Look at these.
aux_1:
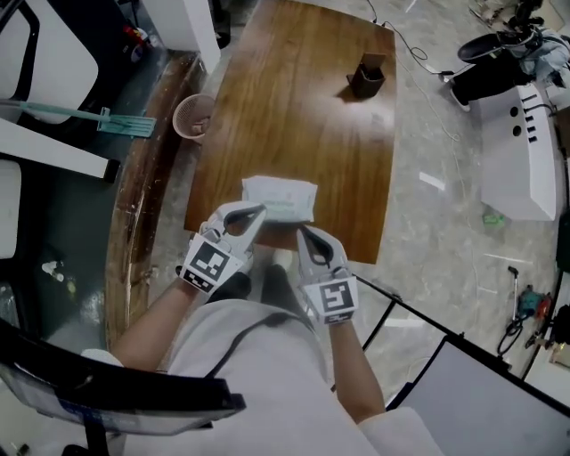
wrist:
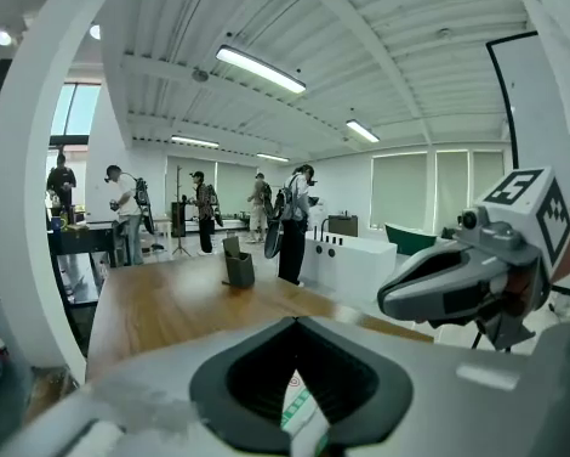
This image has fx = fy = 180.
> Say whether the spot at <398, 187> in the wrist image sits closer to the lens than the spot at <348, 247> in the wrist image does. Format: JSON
{"result": false}
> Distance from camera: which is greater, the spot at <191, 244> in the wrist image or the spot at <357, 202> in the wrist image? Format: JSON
{"result": "spot at <357, 202> in the wrist image"}
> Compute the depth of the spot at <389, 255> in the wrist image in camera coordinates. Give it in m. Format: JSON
{"result_m": 2.03}
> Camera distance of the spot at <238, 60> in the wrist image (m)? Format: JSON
{"result_m": 1.46}
